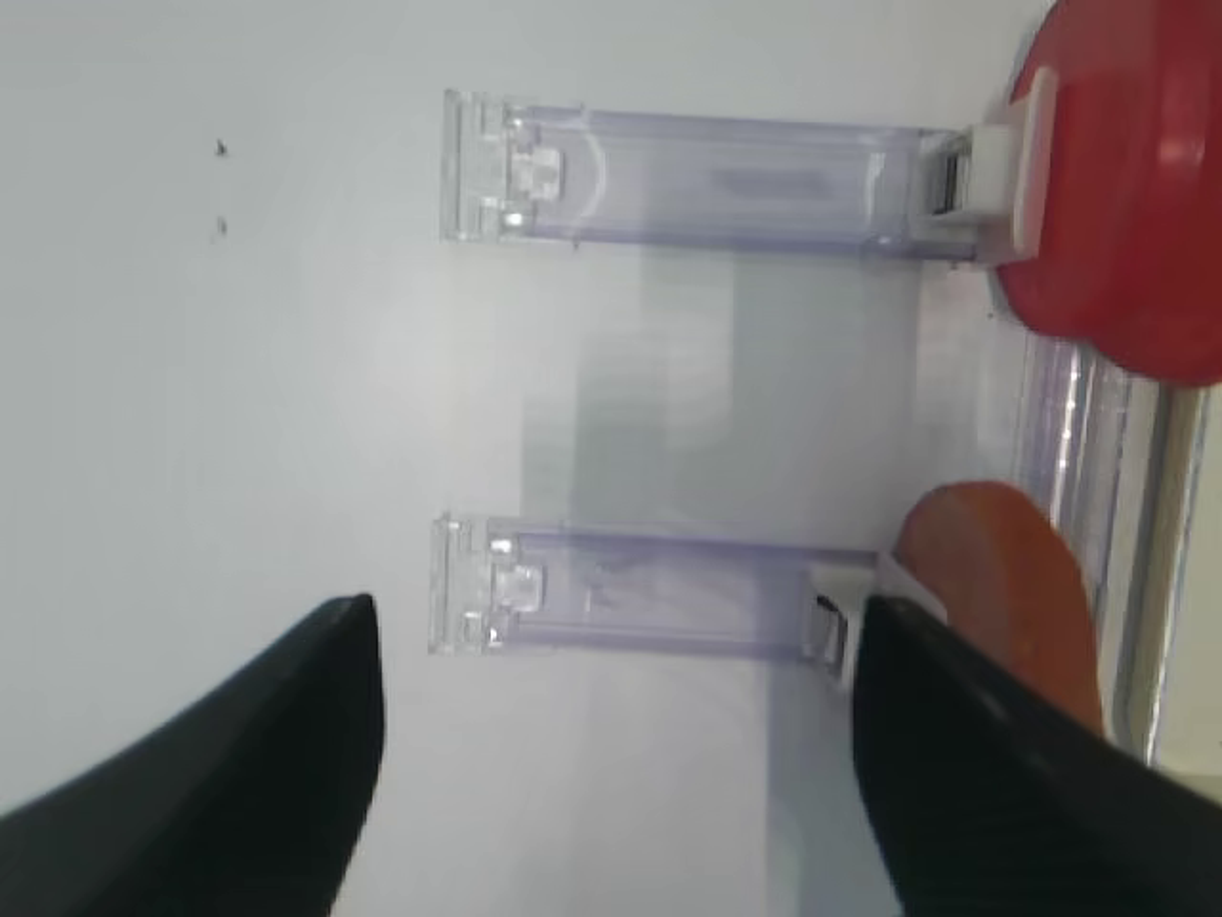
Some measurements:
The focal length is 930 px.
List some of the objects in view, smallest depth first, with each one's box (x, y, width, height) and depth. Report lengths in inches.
1. red round object: [999, 0, 223, 384], 7.4 in
2. orange plastic object: [895, 481, 209, 255], 7.4 in
3. clear plastic rail: [443, 92, 533, 168], 10.1 in
4. clear plastic rail: [430, 516, 446, 145], 10.7 in

